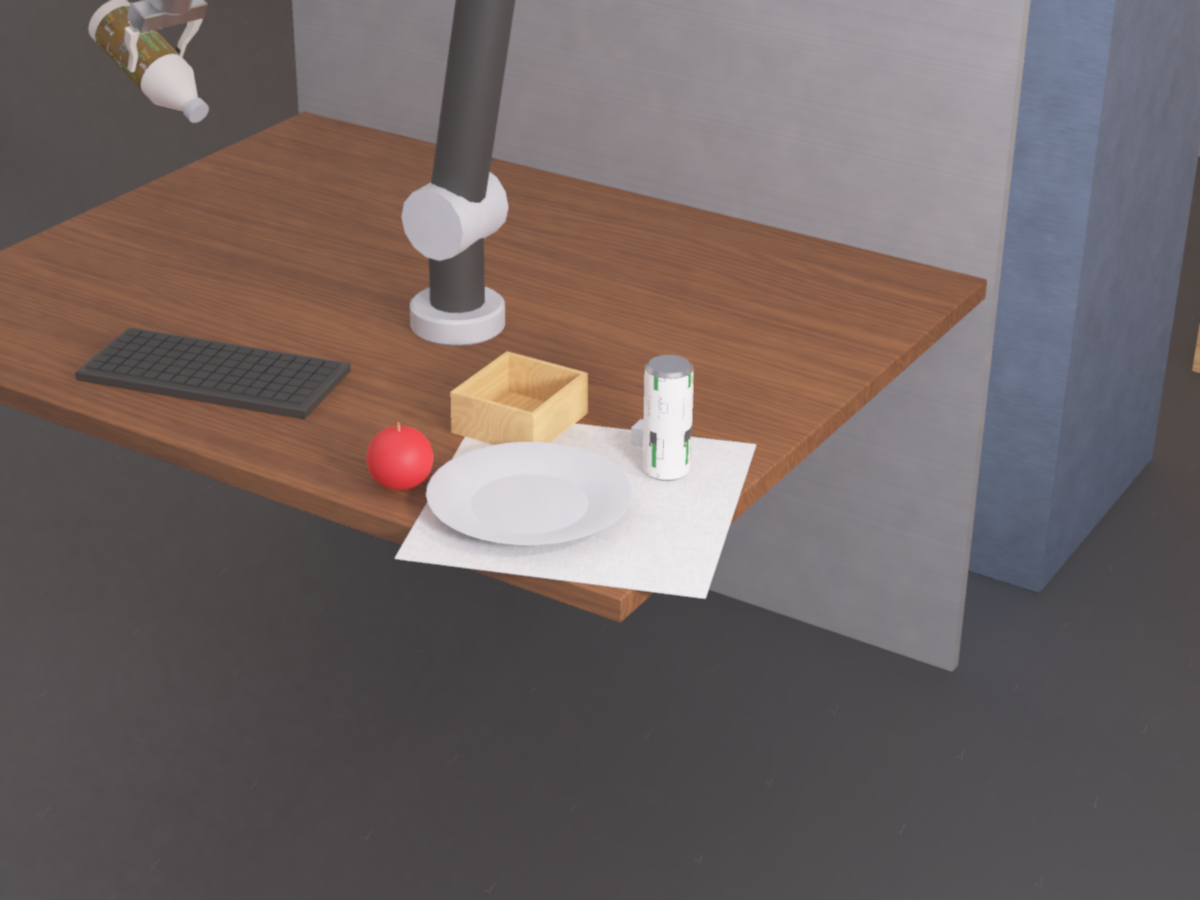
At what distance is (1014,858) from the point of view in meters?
2.828

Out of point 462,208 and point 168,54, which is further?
point 168,54

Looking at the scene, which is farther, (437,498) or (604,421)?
(604,421)

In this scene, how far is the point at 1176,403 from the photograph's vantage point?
12.962ft

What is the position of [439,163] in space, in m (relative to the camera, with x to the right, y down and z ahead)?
(-0.193, -0.344, 2.617)

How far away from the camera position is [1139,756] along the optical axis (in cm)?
302.3

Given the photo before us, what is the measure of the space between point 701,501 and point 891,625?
36.53 inches

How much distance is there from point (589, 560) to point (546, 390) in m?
0.352

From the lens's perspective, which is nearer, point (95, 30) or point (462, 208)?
point (462, 208)

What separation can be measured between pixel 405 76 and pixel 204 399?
902 millimetres

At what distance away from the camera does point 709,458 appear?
2461mm

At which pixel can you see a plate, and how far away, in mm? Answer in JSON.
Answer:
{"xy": [529, 493], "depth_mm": 2380}

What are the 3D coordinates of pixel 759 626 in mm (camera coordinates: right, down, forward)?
(241, 267, 3297)

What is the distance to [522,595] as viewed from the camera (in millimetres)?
3366

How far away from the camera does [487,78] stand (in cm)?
254.4

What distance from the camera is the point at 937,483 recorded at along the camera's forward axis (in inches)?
121.07

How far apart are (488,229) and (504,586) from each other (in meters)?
0.860

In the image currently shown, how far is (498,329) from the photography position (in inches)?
107.32

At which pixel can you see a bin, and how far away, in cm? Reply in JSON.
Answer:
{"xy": [519, 401], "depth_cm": 257.1}
